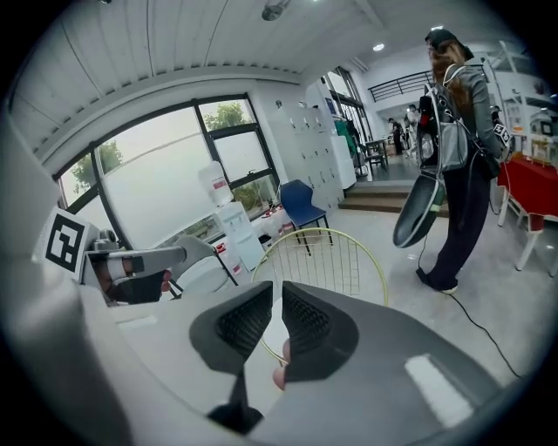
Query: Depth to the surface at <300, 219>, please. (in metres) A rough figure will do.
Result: Maybe 1.46 m.
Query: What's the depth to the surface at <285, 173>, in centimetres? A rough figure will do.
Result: Close to 210 cm.
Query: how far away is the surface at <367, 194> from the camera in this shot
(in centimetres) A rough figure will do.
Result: The surface at <367, 194> sits about 202 cm away.
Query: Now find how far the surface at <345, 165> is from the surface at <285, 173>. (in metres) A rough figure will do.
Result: About 1.17 m.
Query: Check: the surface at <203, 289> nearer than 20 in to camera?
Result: No
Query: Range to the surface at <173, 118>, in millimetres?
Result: Somewhere near 1289 mm.
